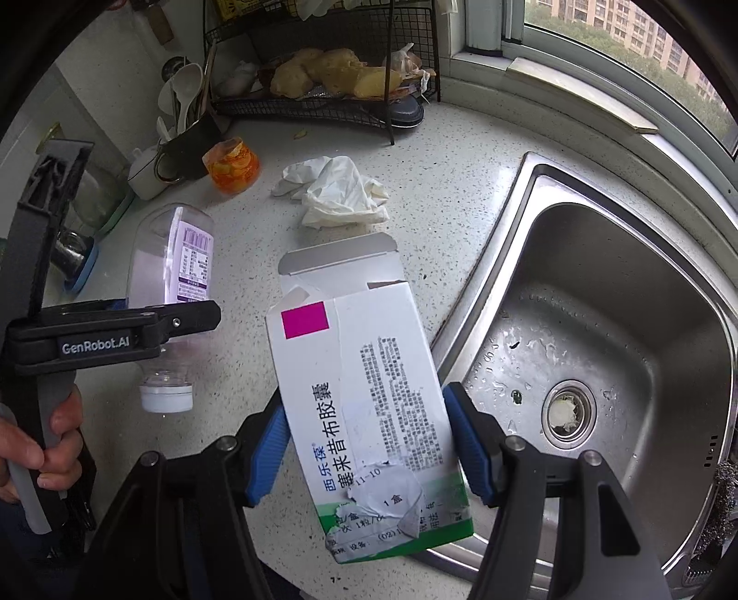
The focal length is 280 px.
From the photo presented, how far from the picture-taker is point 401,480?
84 millimetres

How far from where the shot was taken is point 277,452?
0.08 m

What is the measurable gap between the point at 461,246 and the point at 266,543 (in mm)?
297

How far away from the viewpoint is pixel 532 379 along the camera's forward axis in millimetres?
359

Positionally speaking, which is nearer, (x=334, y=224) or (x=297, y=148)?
(x=334, y=224)

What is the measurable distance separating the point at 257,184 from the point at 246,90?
24.8 centimetres

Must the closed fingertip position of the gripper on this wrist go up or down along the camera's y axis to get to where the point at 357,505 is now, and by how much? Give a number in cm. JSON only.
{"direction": "down", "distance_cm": 3.0}

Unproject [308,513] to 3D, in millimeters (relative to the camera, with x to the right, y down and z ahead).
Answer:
(-47, 146, 163)

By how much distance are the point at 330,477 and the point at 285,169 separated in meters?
0.28

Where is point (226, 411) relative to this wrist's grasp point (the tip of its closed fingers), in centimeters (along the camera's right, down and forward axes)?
(-12.3, 4.5, 7.1)

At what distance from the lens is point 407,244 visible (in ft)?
0.77

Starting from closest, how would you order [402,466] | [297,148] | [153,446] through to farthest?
[402,466], [153,446], [297,148]

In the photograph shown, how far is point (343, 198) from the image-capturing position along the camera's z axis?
228 millimetres

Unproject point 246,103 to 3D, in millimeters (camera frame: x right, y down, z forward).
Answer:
(-208, -347, 329)

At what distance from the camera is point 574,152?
0.26 m

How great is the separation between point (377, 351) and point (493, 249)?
0.567 ft

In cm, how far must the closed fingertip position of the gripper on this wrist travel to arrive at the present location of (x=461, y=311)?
10.6

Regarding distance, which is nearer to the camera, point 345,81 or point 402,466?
point 402,466

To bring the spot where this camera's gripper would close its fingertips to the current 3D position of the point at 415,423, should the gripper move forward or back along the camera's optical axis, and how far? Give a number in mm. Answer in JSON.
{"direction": "back", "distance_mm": 39}

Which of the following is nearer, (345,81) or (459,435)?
(459,435)

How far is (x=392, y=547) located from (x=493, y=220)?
0.26 meters

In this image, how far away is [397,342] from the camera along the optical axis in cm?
9.7

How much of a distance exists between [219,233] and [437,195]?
241 mm

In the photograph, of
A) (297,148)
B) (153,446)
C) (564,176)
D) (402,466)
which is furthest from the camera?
(297,148)

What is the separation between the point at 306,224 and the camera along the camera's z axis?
23.4 centimetres

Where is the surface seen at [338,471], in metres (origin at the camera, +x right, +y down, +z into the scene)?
(-0.012, 0.054, 0.085)

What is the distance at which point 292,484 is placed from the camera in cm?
17.3
